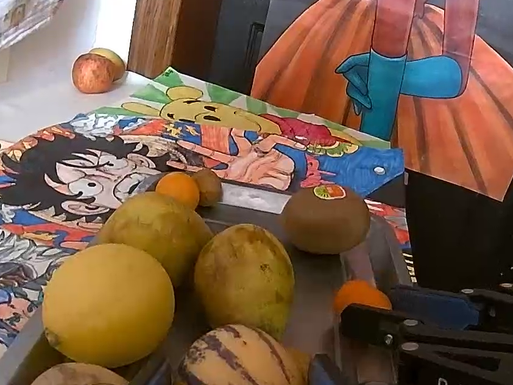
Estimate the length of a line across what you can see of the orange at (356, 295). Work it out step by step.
True size: about 2.7 cm
Edges: (334, 297), (384, 293)
Size in pixels = sqrt((384 - 334)^2 + (297 - 293)^2) = 50 px
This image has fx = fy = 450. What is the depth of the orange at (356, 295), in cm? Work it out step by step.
Distance = focal length * true size / size in pixels = 450 * 2.7 / 50 = 24.3 cm
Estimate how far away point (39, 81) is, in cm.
56.2
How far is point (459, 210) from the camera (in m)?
0.889
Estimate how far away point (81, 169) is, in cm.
36.6
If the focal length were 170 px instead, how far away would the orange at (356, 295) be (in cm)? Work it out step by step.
Distance = focal length * true size / size in pixels = 170 * 2.7 / 50 = 9.2 cm
